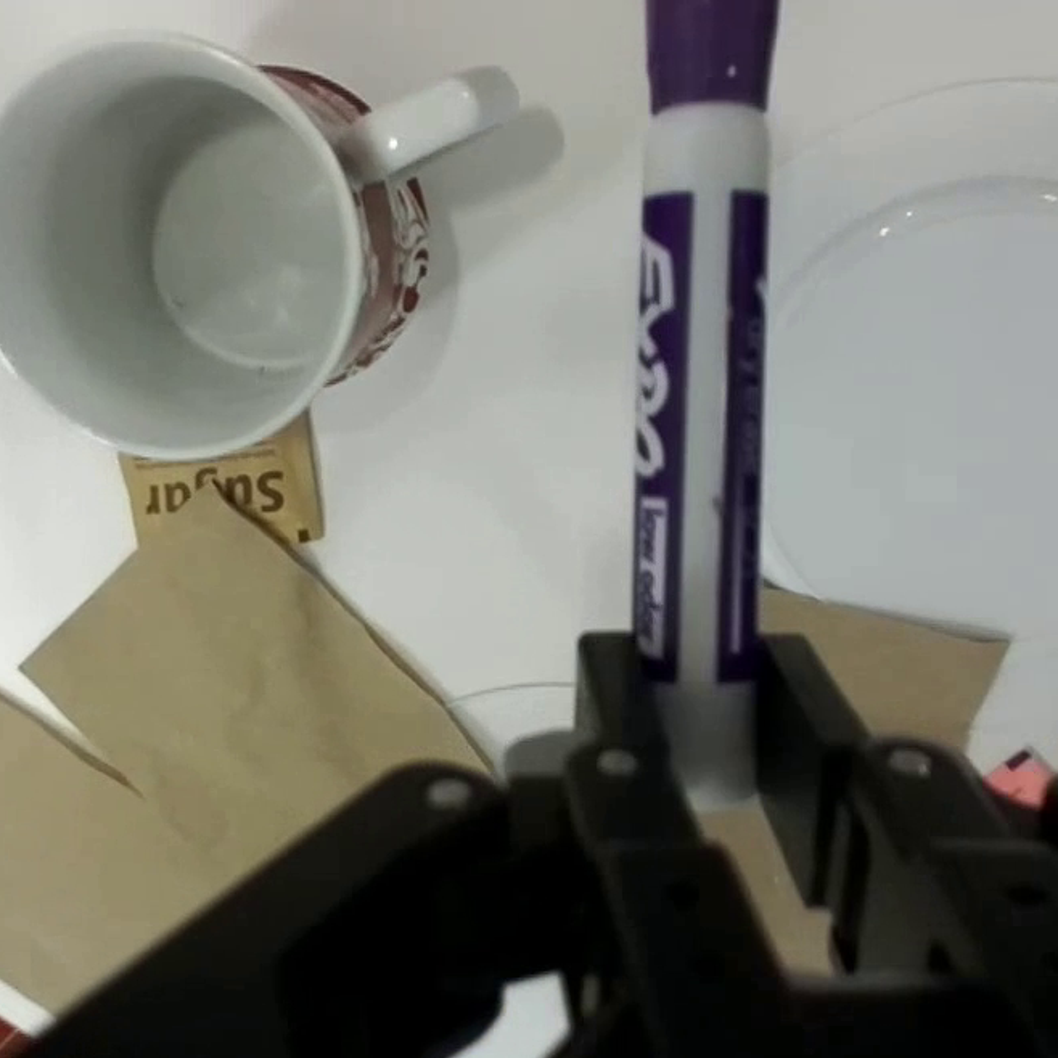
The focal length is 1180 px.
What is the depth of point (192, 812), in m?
0.42
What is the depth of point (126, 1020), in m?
0.09
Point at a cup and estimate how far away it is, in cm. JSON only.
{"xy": [200, 259], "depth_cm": 34.9}
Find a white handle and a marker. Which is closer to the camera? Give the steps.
White handle: at (463, 106), depth ≈ 24.9 cm
Marker: at (706, 287), depth ≈ 15.5 cm
Comparison: 15.5 < 24.9
Closer: marker
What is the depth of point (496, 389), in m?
0.36
